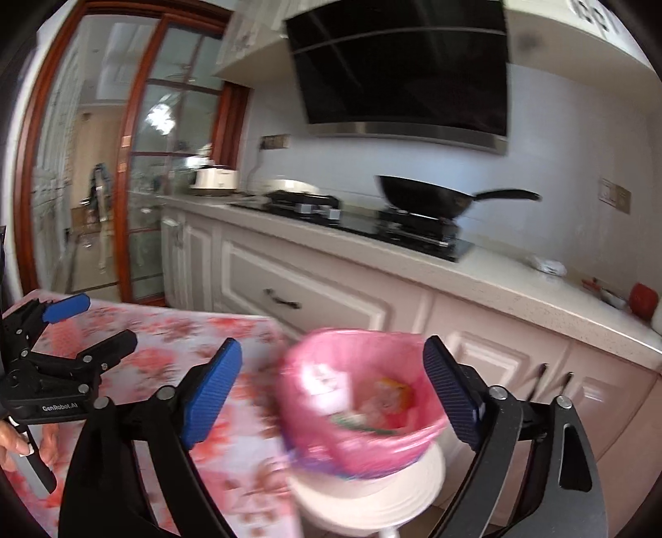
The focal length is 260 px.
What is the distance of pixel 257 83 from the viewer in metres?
1.350

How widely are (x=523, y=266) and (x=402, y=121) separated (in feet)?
2.213

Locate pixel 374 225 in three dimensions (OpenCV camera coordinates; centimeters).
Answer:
(11.7, -13.3, 69.7)

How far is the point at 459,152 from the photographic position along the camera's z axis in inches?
32.28

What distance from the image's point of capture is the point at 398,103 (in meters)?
0.783

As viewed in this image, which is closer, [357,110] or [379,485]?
[379,485]

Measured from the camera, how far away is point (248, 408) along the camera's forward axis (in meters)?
0.306

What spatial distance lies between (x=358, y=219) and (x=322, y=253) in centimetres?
27.3

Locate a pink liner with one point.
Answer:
(364, 410)

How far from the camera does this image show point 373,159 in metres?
1.043

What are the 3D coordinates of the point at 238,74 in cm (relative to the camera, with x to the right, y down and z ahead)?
(-60.4, -126.9, 118.0)

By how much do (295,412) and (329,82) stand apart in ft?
3.727

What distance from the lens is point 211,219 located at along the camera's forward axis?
857 millimetres

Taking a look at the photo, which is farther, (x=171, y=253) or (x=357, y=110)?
(x=171, y=253)

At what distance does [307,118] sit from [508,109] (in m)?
0.877

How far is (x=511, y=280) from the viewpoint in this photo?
39.1 centimetres

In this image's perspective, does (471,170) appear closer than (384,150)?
Yes

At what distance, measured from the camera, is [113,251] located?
1.158 m
